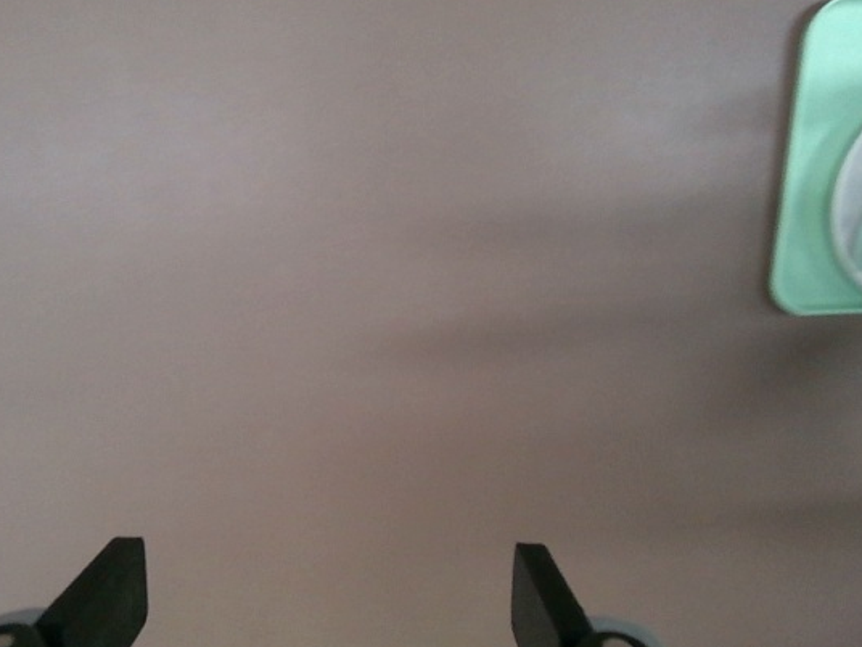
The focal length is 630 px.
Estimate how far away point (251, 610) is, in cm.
62.2
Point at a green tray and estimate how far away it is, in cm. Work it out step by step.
Position in the image: (838, 74)
Edges: (825, 5), (825, 313)
Size in pixels = 313 - 5 = 308 px
Actual size: about 26.1 cm
Distance = focal length * actual size / size in pixels = 630 * 26.1 / 308 = 53.4 cm
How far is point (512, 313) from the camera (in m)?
0.563
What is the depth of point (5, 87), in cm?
50.0
